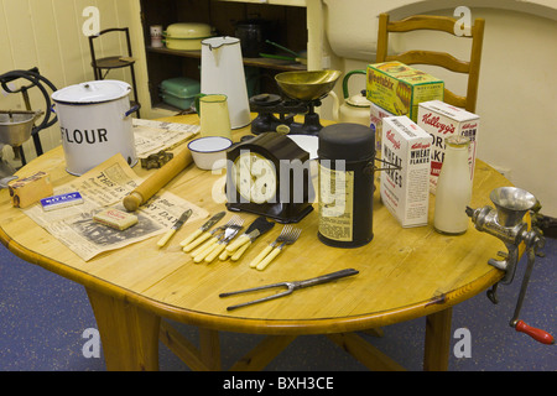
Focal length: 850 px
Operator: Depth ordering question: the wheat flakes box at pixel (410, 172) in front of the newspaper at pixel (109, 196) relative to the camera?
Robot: yes
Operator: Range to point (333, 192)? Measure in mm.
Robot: Depth: 1823 mm.
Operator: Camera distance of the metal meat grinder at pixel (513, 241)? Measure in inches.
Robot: That's 69.0 in.
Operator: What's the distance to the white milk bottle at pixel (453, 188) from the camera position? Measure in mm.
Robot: Its depth is about 1858 mm.
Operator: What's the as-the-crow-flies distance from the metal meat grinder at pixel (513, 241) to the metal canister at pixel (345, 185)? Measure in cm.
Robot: About 36.2 cm apart.
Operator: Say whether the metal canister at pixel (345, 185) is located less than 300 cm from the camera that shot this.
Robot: yes
